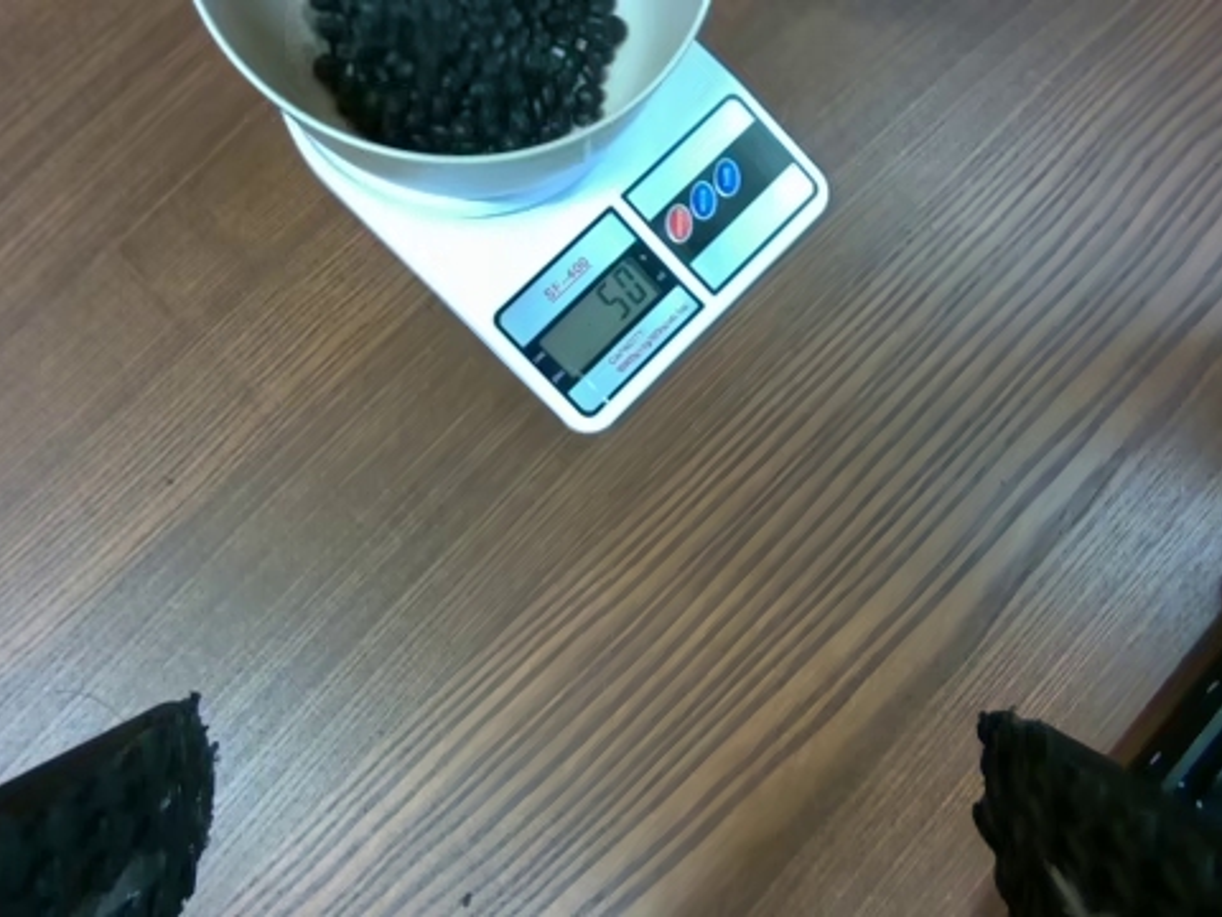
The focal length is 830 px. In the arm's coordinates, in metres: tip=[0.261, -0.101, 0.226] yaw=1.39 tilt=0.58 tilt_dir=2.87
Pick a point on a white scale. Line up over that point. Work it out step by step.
White scale: at (663, 266)
Where the gripper would land: (574, 615)
Offset right in the picture ≈ 0.032 m
Offset up in the picture ≈ 0.140 m
Picture right, in the arm's axes = (cos(yaw), sin(yaw)) = (cos(1.39), sin(1.39)) = (0.180, 0.984)
Picture up, in the arm's axes = (-sin(yaw), cos(yaw)) = (-0.984, 0.180)
Move = offset right · picture right + offset up · picture up = 0.032 · (0.180, 0.984) + 0.140 · (-0.984, 0.180) = (-0.132, 0.057) m
Target = tip + move = (0.261, -0.101) + (-0.132, 0.057) = (0.129, -0.044) m
Distance to move = √((-0.132)² + 0.057²) = 0.144 m
Lined up before the move (within 0.02 m)? 0.144 ≥ 0.02, so no
